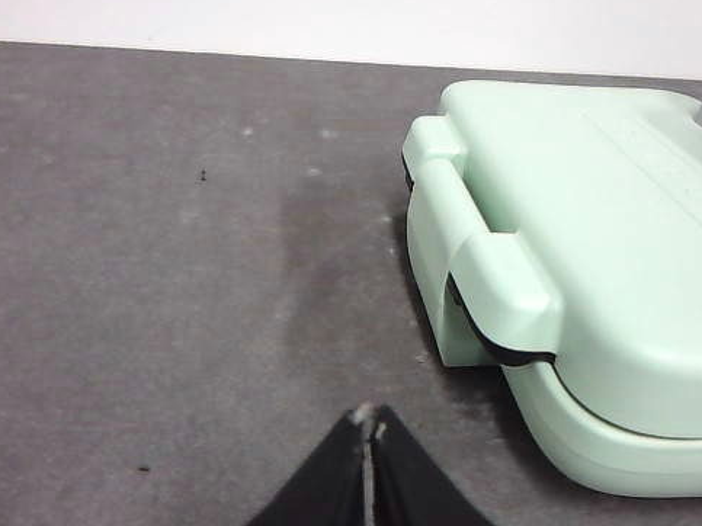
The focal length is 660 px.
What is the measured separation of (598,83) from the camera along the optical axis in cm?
70.9

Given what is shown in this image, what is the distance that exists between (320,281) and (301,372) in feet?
0.24

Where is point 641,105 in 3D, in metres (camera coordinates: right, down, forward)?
(0.164, -0.089, 0.372)

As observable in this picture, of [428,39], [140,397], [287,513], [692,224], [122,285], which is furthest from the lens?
[428,39]

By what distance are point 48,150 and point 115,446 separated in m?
0.28

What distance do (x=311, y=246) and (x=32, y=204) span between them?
168 millimetres

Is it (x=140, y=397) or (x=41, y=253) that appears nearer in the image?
(x=140, y=397)

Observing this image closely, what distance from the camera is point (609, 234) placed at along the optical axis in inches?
9.67

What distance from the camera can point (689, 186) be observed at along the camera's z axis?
0.930 feet

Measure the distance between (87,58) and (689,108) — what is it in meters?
0.51

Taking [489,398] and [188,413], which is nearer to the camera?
[188,413]

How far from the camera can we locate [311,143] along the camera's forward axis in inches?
20.06

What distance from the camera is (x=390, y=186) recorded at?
45.9 centimetres

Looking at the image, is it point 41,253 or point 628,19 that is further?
point 628,19

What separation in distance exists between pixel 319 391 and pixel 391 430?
18.4cm

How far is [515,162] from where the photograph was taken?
297mm

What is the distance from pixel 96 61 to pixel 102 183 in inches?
9.84

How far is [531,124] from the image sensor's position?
13.19 inches

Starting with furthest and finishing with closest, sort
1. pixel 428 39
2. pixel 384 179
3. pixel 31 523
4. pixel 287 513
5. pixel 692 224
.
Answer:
pixel 428 39, pixel 384 179, pixel 692 224, pixel 31 523, pixel 287 513

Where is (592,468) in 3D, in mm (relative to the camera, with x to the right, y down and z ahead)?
(82, 70, 223)

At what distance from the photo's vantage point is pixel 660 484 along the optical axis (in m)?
0.23

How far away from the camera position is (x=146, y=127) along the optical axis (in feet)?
1.66

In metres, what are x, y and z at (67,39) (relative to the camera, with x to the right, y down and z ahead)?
(-0.273, -0.215, 0.650)
